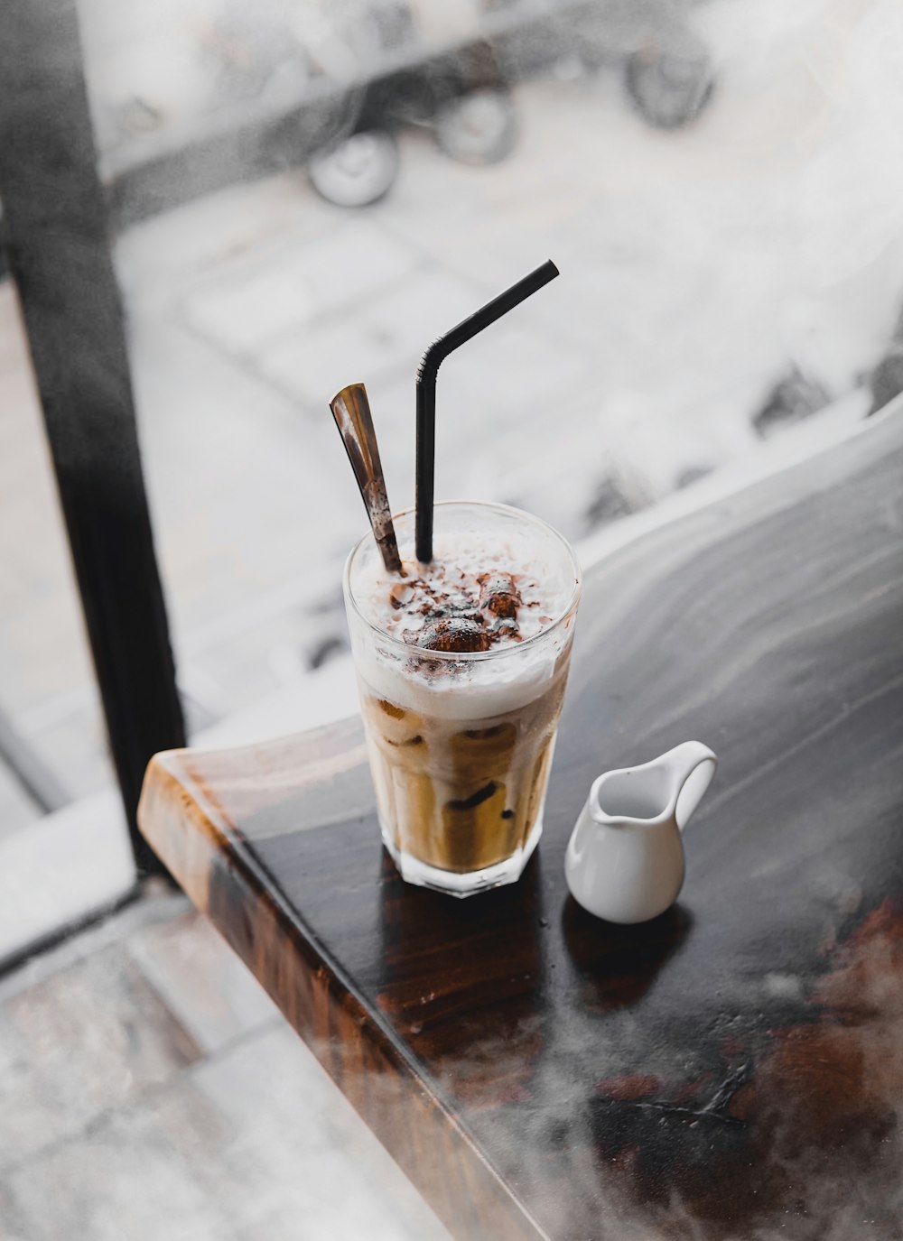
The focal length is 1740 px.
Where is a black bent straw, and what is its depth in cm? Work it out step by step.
Location: (429, 393)
Edge pixels: (419, 560), (548, 260)
Apparent size = sqrt((548 - 419)**2 + (560 - 260)**2) = 327 px
True size ~ 11.3 cm
Distance from the camera = focal length * true size / apparent size = 1740 * 11.3 / 327 = 60.1 cm
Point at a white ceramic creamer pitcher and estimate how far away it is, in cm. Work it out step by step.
Location: (637, 836)
Edge pixels: (594, 912), (690, 741)
Apparent size = sqrt((690 - 594)**2 + (912 - 741)**2) = 196 px
True size ~ 7.4 cm
Distance from the camera = focal length * true size / apparent size = 1740 * 7.4 / 196 = 65.7 cm
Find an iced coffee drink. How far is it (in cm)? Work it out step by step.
Location: (463, 689)
Edge pixels: (456, 893), (471, 506)
Apparent size = sqrt((471 - 456)**2 + (893 - 506)**2) = 387 px
True size ~ 14.6 cm
Distance from the camera = focal length * true size / apparent size = 1740 * 14.6 / 387 = 65.6 cm
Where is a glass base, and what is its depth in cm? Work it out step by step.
Location: (469, 877)
Edge pixels: (399, 873), (525, 864)
Apparent size = sqrt((525 - 399)**2 + (873 - 864)**2) = 126 px
True size ~ 5.0 cm
Distance from the camera = focal length * true size / apparent size = 1740 * 5.0 / 126 = 69.0 cm
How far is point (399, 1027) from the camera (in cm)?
63.7
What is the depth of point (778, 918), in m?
0.676
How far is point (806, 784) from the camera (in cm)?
72.8
